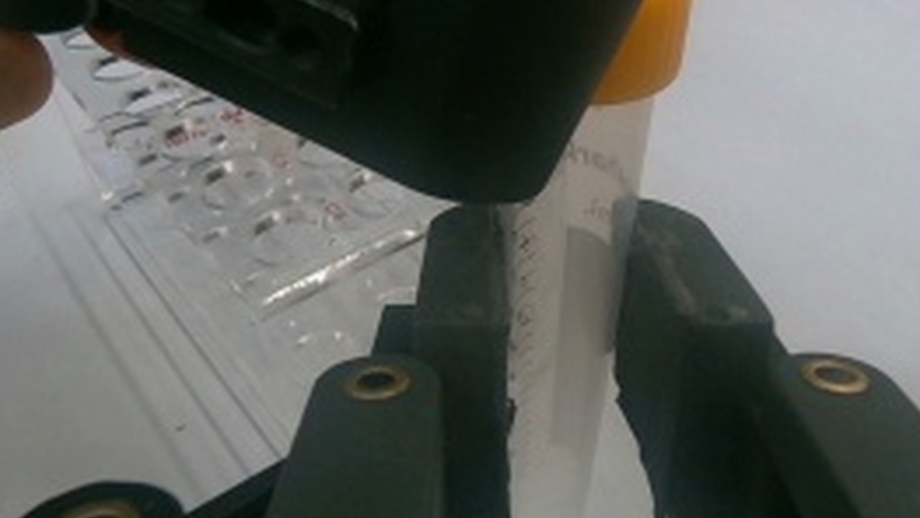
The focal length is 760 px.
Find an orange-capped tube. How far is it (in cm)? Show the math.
Pixel: (564, 229)
Endpoints: (506, 226), (625, 251)
Size in the image = sqrt((625 - 506)^2 + (251 - 226)^2) = 122 px
Actual size: about 1.4 cm
Depth = focal length * actual size / size in the image = 760 * 1.4 / 122 = 8.7 cm
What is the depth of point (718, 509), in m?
0.081
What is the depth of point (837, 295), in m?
0.244
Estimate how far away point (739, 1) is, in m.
0.399
